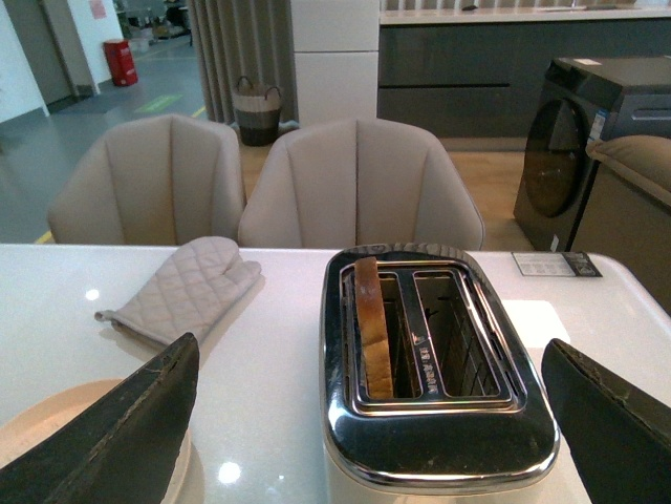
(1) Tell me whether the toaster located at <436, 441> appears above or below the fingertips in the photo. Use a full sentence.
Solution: In the photo, the toaster located at <436, 441> is below the fingertips.
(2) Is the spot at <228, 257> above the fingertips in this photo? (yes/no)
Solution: Yes.
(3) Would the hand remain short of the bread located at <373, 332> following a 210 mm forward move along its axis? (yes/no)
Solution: no
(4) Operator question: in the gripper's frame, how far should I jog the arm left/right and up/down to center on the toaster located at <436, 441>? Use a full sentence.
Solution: The in-plane displacement from the gripper axis to the toaster located at <436, 441> amounts to 5.2 cm right and 14.9 cm down.
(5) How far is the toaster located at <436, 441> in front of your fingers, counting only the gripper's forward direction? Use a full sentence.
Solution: Along the gripper's pointing direction, the toaster located at <436, 441> lies ahead of the fingertips by 8.3 cm.
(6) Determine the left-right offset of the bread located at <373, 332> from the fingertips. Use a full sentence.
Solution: Centering the tool tip on the bread located at <373, 332> calls for a sideways translation of 2.0 cm right.
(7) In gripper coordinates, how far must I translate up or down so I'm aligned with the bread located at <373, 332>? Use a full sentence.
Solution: The up/down move of the end effector in its own frame that lines it up with the bread located at <373, 332> is 13.3 cm down.
